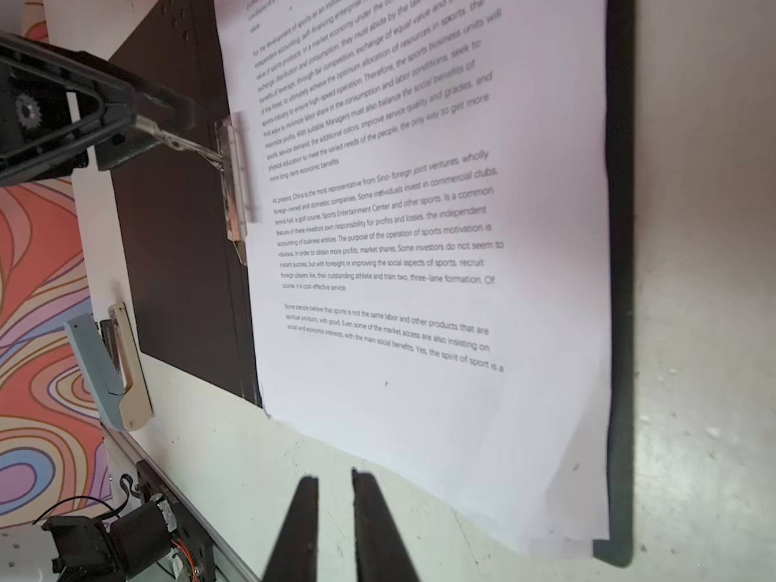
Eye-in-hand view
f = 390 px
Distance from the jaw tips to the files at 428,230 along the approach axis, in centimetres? Looks like 10.3 centimetres.
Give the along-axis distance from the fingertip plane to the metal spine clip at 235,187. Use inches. 8.2 inches from the fingertips.
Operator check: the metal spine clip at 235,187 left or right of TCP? Left, that's it.
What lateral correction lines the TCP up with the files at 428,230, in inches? Roughly 1.8 inches right.
